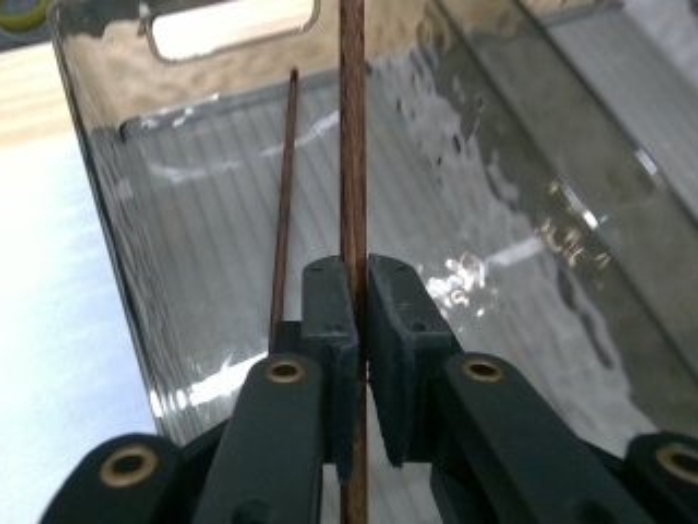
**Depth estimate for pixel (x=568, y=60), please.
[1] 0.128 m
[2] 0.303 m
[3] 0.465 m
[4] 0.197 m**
4

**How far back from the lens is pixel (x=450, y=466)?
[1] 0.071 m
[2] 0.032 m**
1

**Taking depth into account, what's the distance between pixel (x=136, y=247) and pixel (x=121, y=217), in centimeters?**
1.5 cm

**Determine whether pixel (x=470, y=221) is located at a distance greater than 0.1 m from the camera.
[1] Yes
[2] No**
1

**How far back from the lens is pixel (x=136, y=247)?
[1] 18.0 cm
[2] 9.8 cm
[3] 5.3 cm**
1

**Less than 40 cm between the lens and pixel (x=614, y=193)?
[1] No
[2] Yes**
2

